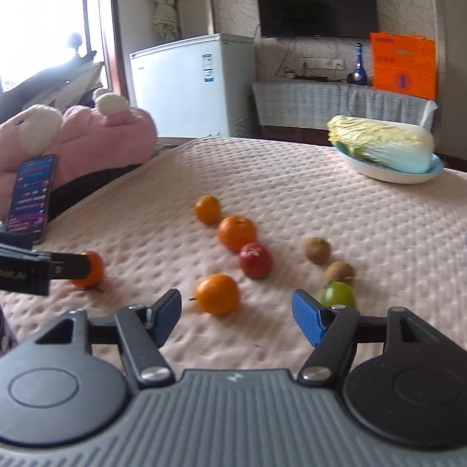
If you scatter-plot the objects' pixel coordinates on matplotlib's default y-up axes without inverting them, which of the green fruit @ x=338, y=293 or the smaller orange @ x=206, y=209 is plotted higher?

the green fruit

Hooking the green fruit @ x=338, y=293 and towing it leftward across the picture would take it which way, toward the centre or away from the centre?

toward the centre

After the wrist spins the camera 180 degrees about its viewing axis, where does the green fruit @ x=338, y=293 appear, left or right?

left

